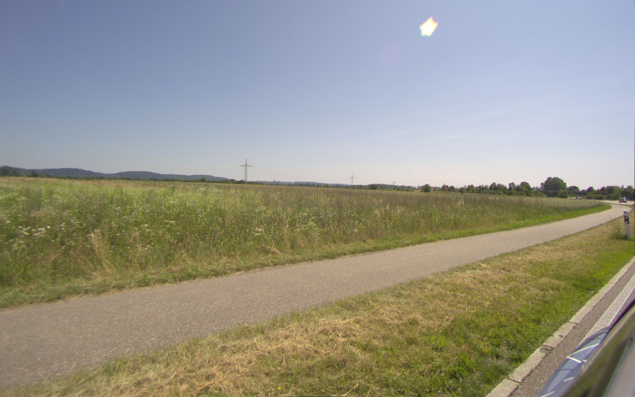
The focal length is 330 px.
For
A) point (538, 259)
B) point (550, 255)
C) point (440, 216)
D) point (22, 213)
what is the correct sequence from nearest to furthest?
point (538, 259), point (550, 255), point (22, 213), point (440, 216)

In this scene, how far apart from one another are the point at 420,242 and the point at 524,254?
350cm

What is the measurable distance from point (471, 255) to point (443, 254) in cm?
80

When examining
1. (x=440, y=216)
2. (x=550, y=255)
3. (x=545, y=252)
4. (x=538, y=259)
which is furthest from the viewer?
(x=440, y=216)

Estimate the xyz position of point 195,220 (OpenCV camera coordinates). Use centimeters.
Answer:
(-509, 106, 1416)

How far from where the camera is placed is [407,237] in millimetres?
12608

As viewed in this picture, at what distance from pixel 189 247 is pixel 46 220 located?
16.8 ft

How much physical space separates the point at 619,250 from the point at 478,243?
4080mm

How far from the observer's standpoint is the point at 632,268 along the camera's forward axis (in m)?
7.18

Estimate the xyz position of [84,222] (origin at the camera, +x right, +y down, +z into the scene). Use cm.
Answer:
(-712, 82, 1020)

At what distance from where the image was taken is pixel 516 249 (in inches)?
433

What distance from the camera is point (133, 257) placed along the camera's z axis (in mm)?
7883

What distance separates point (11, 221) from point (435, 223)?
15.7 metres

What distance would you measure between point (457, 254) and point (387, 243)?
2.23 meters

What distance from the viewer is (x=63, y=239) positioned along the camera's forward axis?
934 centimetres

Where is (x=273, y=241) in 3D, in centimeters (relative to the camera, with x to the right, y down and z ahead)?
(-118, 133, 971)

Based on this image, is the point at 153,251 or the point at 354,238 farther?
the point at 354,238

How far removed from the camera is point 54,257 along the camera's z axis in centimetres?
685

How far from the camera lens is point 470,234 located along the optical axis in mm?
14858

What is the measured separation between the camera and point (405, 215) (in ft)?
52.6

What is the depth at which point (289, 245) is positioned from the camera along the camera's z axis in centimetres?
995

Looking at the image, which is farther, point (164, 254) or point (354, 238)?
point (354, 238)

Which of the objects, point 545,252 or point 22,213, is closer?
point 545,252
